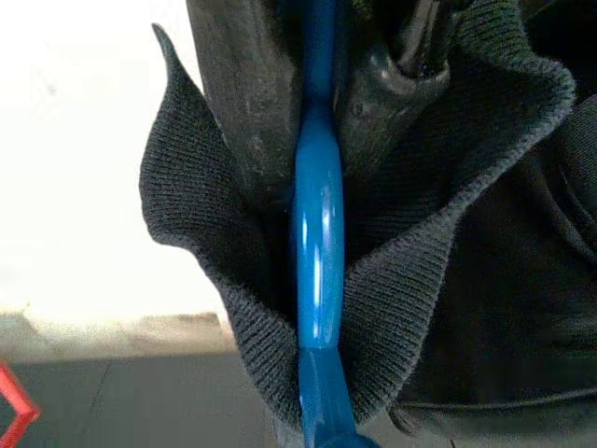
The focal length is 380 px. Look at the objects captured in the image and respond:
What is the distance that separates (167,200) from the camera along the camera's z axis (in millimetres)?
78

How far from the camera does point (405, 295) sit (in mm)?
77

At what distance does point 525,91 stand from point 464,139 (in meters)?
0.013

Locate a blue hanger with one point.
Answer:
[317, 253]

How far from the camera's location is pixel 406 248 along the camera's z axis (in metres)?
0.073

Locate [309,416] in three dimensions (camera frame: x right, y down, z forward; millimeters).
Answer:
(2, 35, 67)

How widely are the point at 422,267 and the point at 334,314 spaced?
0.065 ft

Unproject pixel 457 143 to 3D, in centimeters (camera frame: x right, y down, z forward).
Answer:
(3.0, -1.5, 7.3)

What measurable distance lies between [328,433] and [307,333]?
17 millimetres

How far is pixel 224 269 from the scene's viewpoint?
7.4cm

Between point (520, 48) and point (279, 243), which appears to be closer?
point (520, 48)

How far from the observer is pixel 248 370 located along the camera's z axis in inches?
2.96

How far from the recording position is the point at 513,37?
6.5cm

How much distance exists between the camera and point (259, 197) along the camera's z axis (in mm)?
81

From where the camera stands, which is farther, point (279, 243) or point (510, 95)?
point (279, 243)

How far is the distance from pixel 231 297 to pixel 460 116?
0.055 metres

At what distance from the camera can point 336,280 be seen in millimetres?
70
